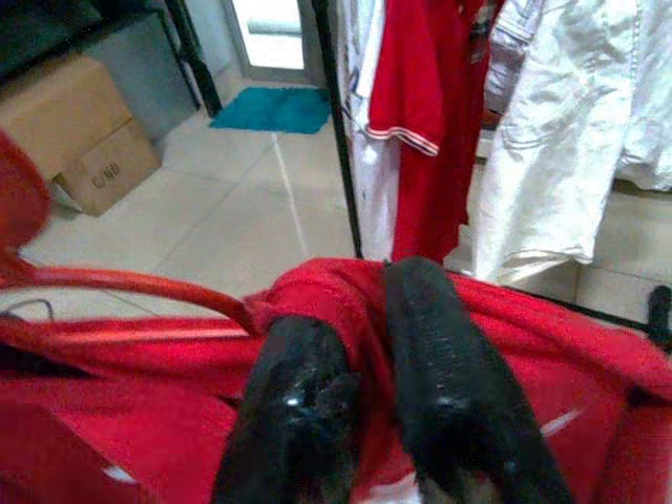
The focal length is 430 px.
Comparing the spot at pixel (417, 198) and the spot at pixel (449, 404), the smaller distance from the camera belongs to the spot at pixel (449, 404).
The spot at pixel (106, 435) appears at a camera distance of 4.2 inches.
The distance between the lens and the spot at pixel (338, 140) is 32.1 inches.
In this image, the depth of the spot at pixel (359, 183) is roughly 32.9 inches.
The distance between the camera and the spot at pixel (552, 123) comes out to 19.8 inches.
